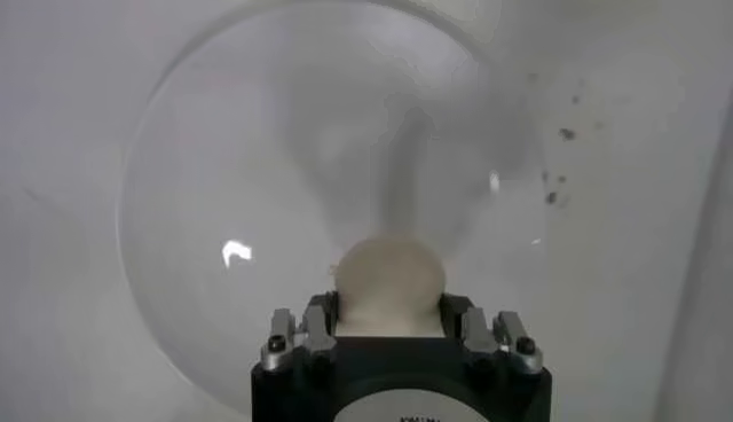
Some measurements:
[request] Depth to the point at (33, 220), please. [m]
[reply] Estimated at 0.258m.
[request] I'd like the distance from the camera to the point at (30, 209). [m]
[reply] Depth: 0.257m.
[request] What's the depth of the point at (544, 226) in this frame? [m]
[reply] 0.296m, roughly.
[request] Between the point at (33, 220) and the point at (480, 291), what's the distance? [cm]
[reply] I'd say 33.0cm.
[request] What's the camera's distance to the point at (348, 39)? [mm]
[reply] 262mm or so.
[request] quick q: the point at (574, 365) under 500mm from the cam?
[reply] yep
